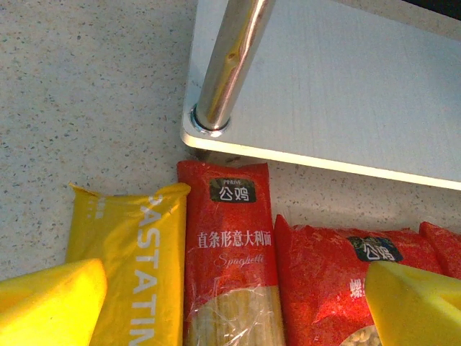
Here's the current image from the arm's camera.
Measuring the yellow pack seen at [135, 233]'s sideways offset from the gripper along the camera's left-to-right axis, is it positive or negative?
Answer:
negative
Gripper's leading side when heading for the yellow pack, camera view: right or left?
Answer:
left
